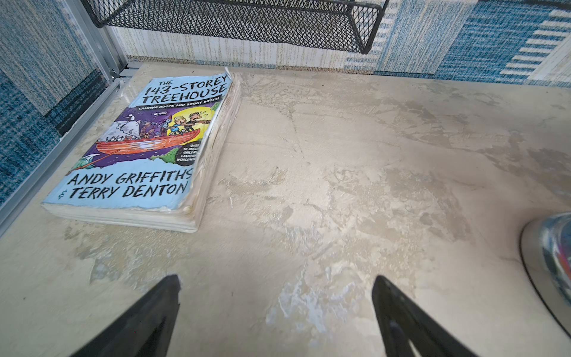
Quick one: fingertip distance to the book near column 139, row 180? ~5.6 in
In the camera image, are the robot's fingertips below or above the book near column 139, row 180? below
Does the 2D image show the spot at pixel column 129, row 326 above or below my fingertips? below
